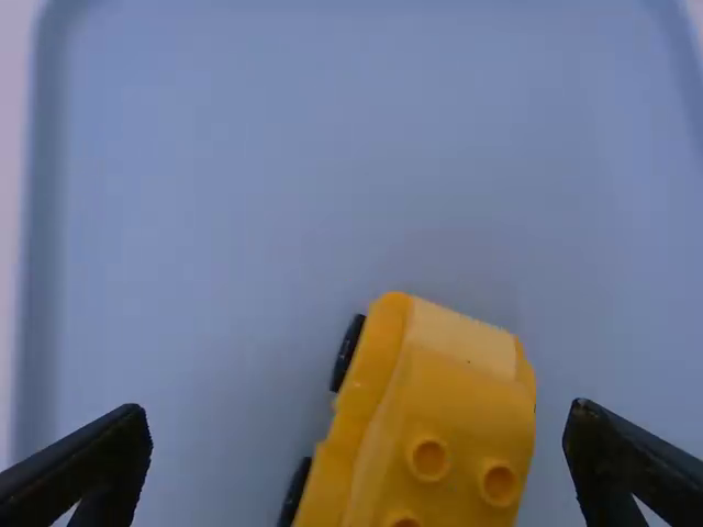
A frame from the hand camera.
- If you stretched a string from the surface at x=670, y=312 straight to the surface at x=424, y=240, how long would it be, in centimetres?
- 11.2cm.
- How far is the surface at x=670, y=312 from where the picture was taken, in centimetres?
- 18.5cm.
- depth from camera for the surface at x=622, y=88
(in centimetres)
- 20.5cm.
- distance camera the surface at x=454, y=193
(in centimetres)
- 18.6cm.
